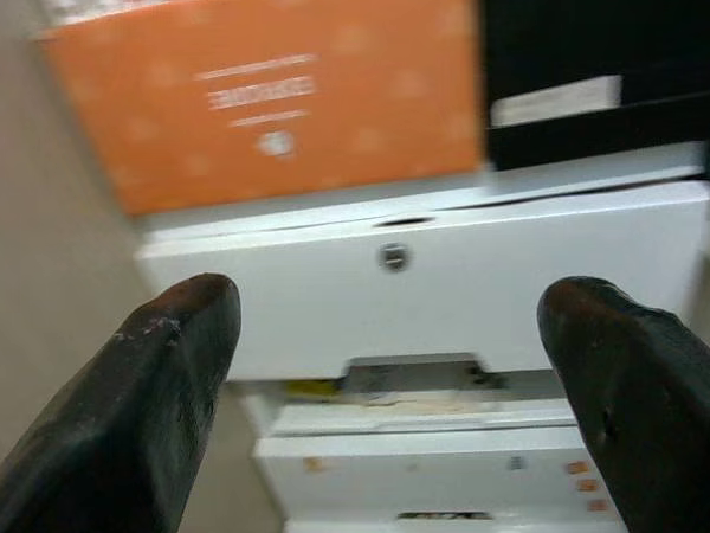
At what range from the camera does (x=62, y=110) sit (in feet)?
1.064

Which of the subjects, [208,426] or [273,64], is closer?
[208,426]

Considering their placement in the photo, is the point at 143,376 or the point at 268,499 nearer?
the point at 143,376

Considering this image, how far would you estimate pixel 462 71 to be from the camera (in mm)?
286

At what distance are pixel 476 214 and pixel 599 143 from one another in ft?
0.289

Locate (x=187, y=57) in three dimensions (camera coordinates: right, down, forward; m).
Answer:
(-0.103, -0.129, 0.297)

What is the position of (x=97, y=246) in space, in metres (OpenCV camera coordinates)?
(-0.186, -0.014, 0.349)

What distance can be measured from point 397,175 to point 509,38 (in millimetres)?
106

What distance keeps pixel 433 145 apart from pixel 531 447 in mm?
344

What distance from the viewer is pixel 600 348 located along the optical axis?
0.252 ft

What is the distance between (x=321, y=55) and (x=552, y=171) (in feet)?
0.555

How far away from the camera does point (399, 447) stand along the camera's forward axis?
0.502m

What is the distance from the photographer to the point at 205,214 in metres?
0.370

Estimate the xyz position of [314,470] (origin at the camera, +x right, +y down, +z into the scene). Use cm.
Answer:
(-4.6, 22.8, 53.5)

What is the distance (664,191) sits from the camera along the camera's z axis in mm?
312

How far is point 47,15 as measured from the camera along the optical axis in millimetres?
308

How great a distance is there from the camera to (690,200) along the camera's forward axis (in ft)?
0.994

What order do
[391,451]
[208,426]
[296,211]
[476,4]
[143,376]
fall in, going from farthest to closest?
[391,451]
[296,211]
[476,4]
[208,426]
[143,376]

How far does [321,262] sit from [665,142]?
240 millimetres

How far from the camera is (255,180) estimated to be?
336 mm

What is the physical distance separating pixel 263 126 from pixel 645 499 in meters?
0.296

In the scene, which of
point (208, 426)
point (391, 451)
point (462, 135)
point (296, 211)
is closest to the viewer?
point (208, 426)
